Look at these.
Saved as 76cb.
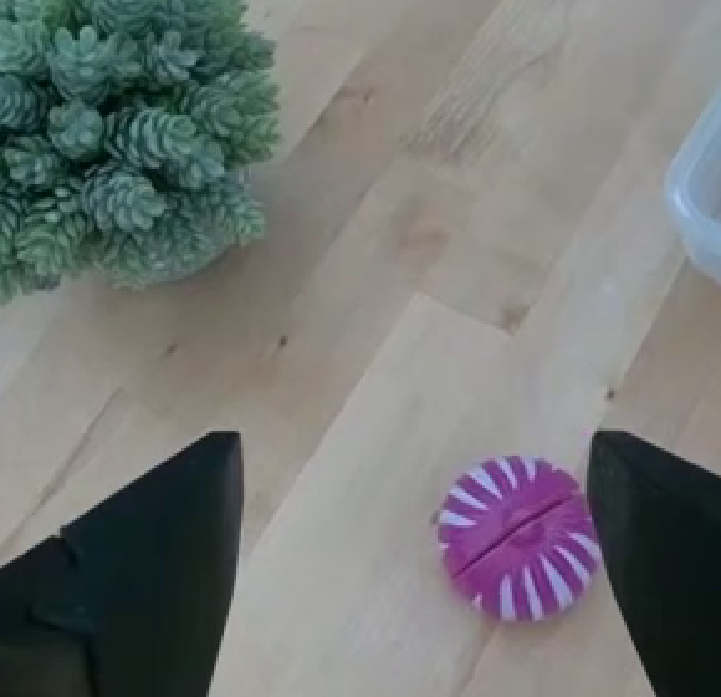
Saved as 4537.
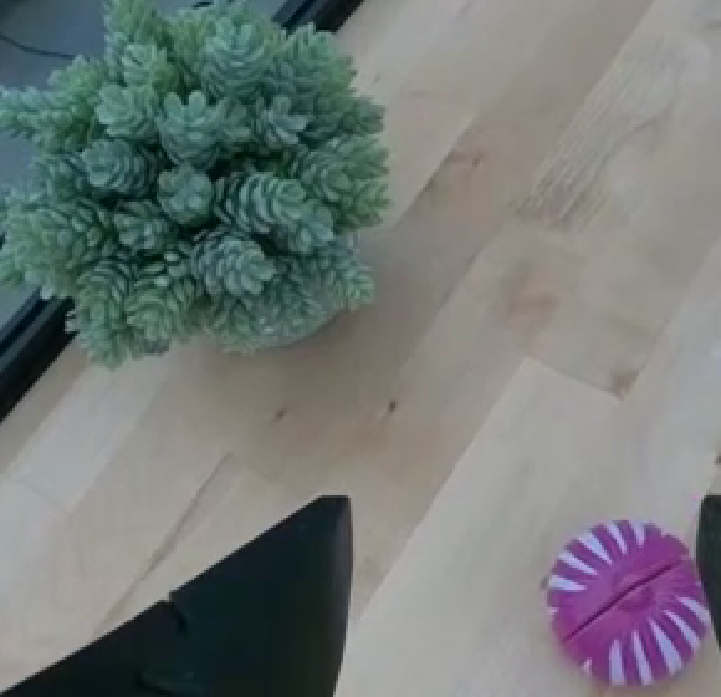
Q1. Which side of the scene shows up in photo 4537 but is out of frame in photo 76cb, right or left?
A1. Left.

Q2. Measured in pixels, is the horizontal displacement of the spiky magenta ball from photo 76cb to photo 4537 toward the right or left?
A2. Right.

